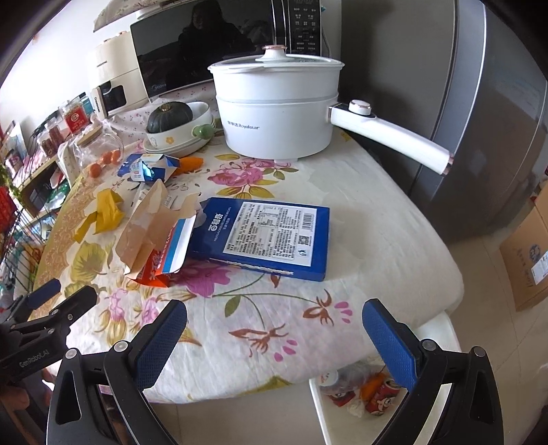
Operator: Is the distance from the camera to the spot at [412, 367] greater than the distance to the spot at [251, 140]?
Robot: no
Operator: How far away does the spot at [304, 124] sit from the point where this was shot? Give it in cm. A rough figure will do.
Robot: 29
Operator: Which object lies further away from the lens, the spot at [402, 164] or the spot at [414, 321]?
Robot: spot at [402, 164]
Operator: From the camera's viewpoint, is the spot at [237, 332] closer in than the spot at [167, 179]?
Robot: yes
